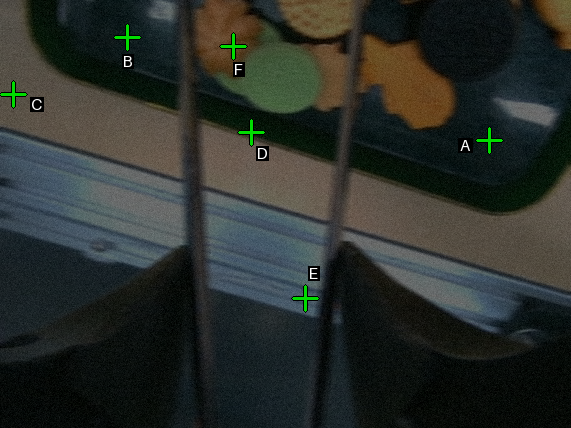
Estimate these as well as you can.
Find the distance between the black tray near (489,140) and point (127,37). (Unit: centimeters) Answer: From the black tray near (489,140) to point (127,37) it is 22.1 centimeters.
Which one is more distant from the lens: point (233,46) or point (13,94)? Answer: In this photo, of point (233,46) and point (13,94), the more distant one is point (13,94).
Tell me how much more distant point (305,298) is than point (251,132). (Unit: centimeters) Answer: With point (251,132) set to zero depth, point (305,298) sits at 9.8 centimeters.
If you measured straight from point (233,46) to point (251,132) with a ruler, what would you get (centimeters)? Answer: distance from point (233,46) to point (251,132) is roughly 5.0 centimeters
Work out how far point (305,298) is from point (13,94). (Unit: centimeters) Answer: The straight-line distance between point (305,298) and point (13,94) is 25.1 centimeters.
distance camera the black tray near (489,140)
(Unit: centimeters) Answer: Measured from the camera, the black tray near (489,140) is 27.1 centimeters away.
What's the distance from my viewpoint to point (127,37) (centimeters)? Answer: From the viewpoint of this photo, point (127,37) is 26.1 centimeters away.
